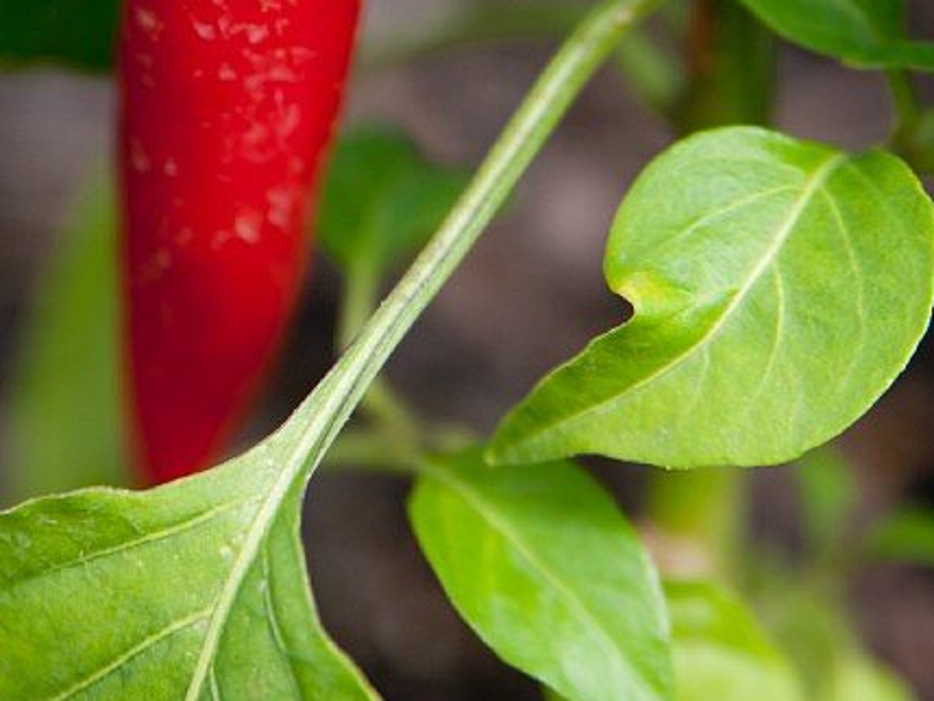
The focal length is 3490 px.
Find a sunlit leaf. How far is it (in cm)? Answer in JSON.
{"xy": [743, 308], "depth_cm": 28.0}
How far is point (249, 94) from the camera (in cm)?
31.7
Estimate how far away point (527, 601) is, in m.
0.294
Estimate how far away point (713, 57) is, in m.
0.342
